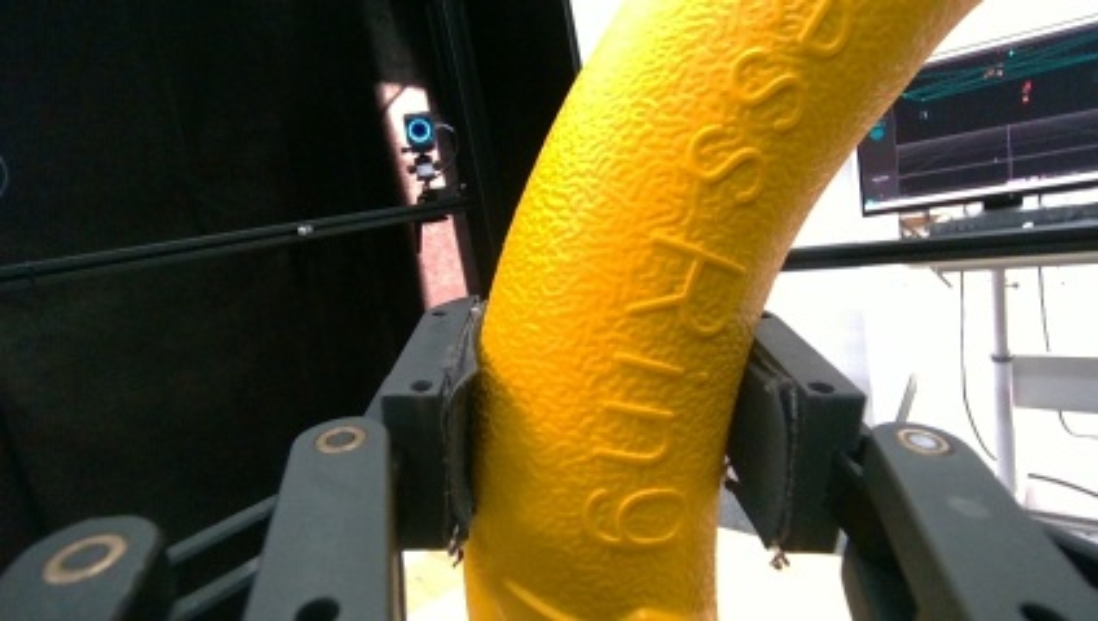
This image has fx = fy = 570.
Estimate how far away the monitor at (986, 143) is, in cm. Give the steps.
Real size ~ 35.8 cm
Endpoints: (964, 49), (1001, 206)
Size in the image = sqrt((1001 - 964)**2 + (206 - 49)**2) = 161 px
Distance = focal length * real size / size in the image = 570 * 35.8 / 161 = 126.7 cm
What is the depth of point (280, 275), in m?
1.208
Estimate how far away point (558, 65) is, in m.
1.321
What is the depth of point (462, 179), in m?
1.508
